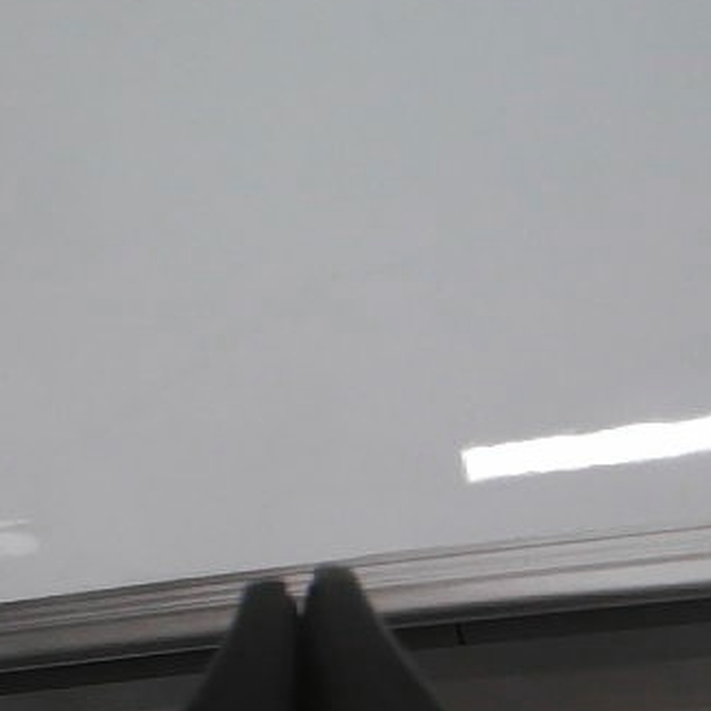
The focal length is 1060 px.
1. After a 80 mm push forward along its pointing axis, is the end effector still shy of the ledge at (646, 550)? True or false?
true
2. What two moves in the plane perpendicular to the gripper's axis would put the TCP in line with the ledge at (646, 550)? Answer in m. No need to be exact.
right: 0.10 and down: 0.08
